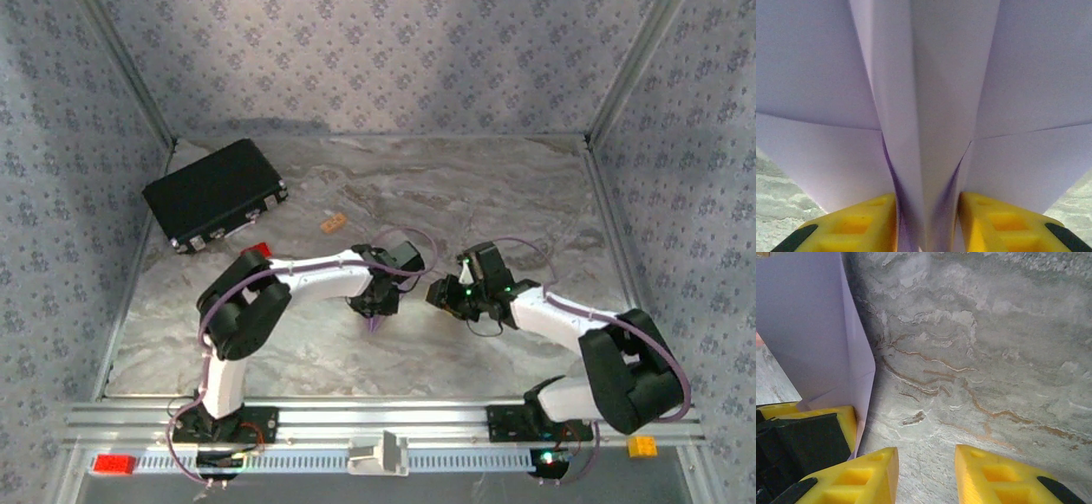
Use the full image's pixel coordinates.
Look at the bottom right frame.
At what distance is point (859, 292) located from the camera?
0.151 meters

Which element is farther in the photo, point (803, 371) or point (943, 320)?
point (803, 371)

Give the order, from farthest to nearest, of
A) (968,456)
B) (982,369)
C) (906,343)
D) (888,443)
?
(888,443)
(906,343)
(982,369)
(968,456)

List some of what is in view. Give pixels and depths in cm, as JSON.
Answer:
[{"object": "paper", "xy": [808, 331], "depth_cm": 16.1}]

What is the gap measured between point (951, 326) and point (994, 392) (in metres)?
0.040

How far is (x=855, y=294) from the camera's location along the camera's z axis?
0.507ft

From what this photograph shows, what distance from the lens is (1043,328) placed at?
0.082m

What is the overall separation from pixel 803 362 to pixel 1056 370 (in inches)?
6.97

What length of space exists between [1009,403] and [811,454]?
0.126 meters

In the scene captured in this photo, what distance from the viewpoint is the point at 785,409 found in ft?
0.557

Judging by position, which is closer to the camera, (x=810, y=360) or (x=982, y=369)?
(x=982, y=369)

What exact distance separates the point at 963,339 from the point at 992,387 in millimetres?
28

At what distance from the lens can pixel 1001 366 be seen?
9.6 cm

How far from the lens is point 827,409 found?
6.43 inches

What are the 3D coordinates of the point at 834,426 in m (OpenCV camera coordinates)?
(-0.065, 0.035, 0.147)

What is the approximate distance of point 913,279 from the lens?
0.118 metres

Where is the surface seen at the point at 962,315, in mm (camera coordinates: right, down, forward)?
(19, -32, 103)

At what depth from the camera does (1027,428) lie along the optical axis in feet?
0.307
